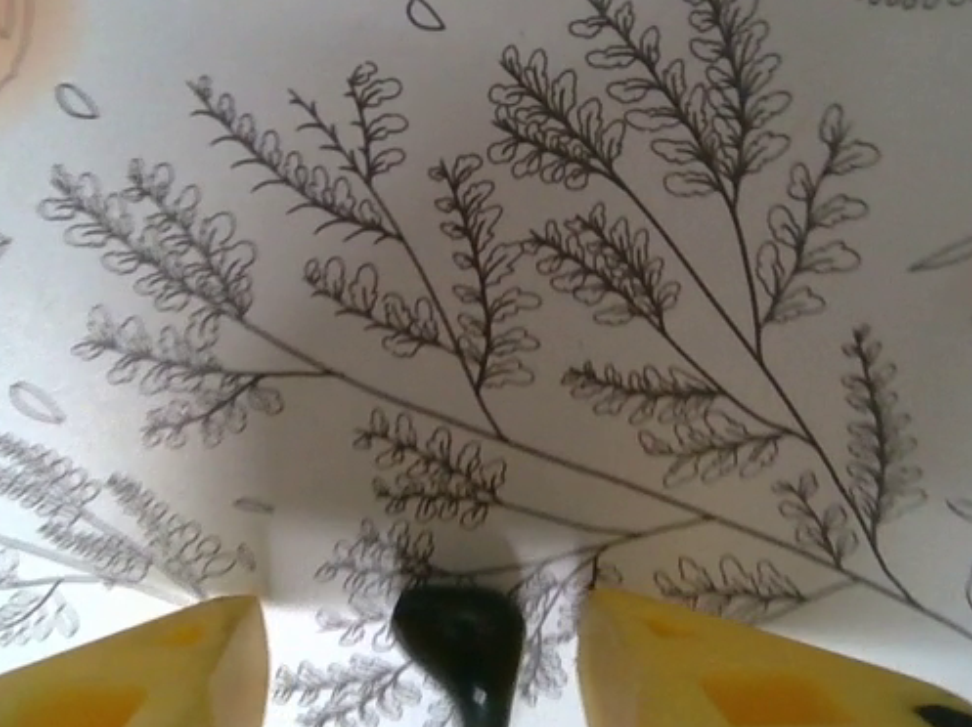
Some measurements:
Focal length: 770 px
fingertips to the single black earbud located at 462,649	5 mm
